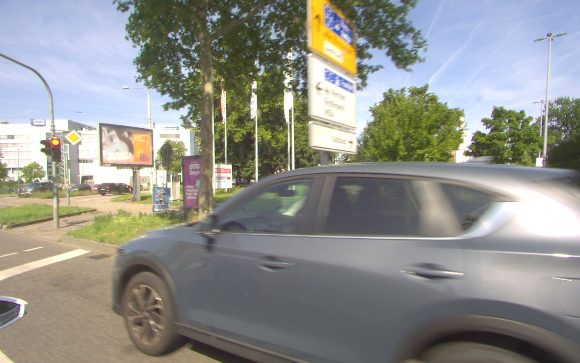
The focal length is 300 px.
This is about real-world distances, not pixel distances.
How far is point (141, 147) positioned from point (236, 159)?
27628 mm

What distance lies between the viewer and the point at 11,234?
376 inches

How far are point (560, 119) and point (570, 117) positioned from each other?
5.17 m

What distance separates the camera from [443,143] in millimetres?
12554

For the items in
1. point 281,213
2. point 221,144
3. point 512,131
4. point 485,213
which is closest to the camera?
point 485,213

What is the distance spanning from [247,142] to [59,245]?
140 ft

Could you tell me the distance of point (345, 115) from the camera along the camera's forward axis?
21.7ft

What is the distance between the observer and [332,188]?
209 cm

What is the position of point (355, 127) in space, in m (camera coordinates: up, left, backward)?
(1.35, -1.54, -7.04)

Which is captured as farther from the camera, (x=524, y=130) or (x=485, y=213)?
(x=524, y=130)

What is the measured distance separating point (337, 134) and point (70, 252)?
6.79 metres

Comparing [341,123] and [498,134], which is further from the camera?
[498,134]

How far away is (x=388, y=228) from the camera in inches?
127

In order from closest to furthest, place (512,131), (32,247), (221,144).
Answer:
(32,247)
(512,131)
(221,144)

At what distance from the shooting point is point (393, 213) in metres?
1.78

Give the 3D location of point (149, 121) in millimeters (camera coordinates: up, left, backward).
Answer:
(6557, 14647, -30732)

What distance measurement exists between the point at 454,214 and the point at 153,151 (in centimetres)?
2448

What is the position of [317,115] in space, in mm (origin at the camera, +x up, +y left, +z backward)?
(1319, -523, -5680)

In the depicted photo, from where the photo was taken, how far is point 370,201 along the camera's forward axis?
8.81 ft

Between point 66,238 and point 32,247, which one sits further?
point 66,238

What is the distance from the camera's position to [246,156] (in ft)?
164

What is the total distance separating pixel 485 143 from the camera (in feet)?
92.8

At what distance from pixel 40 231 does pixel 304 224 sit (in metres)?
10.8
